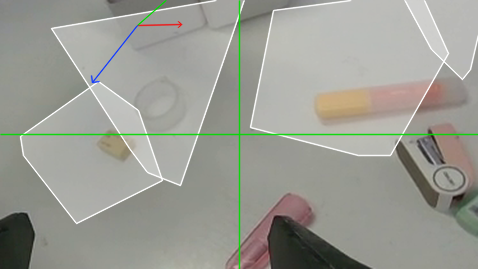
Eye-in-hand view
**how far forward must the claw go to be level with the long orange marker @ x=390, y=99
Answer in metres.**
0.232

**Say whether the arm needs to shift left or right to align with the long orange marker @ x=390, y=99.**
right

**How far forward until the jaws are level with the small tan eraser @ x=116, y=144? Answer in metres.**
0.255

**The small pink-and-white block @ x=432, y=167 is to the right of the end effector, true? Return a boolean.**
True

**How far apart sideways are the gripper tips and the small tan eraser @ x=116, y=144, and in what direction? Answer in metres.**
left: 0.046

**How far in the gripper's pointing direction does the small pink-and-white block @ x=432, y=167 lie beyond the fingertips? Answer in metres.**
0.153

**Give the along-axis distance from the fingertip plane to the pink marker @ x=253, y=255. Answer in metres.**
0.117

